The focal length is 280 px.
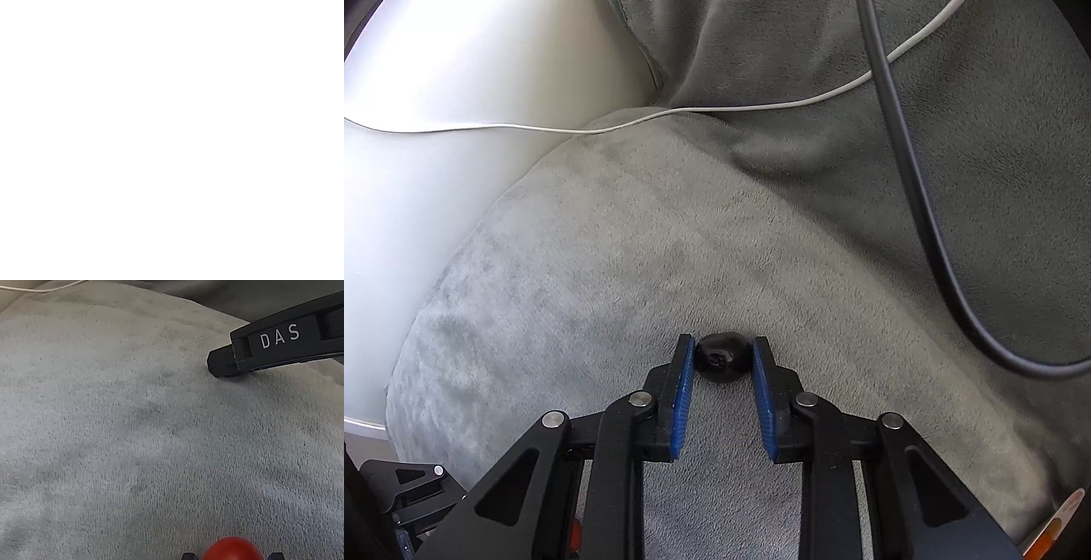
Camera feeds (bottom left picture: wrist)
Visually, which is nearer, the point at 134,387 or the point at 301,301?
the point at 134,387

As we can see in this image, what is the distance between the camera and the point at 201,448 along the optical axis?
0.510 ft

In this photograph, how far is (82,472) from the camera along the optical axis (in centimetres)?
13.6

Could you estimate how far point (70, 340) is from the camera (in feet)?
0.632

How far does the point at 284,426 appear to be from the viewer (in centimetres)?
17.6

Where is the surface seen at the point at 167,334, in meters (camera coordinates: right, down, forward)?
(-0.006, -0.065, 0.210)

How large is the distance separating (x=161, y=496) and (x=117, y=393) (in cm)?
6.9

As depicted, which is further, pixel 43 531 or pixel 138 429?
pixel 138 429

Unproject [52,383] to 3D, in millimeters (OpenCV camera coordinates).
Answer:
(-76, -26, 168)

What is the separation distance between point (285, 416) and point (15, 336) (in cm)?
21.0

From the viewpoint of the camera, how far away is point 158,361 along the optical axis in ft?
0.625

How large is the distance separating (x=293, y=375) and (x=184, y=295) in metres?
0.139

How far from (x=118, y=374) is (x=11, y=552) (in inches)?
4.67

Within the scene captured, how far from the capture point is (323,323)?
0.081 m

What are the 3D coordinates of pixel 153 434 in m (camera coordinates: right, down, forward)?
(-0.010, 0.008, 0.156)

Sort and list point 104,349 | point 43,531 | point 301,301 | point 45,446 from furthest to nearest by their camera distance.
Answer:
point 301,301
point 104,349
point 45,446
point 43,531

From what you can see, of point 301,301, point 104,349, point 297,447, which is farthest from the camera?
point 301,301

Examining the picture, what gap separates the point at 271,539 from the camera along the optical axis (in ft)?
0.420

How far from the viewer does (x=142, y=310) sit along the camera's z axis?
8.89 inches

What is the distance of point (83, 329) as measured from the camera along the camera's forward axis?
7.94 inches

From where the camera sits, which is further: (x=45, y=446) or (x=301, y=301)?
(x=301, y=301)

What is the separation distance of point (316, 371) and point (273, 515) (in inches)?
5.70

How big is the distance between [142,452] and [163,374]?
0.059 metres
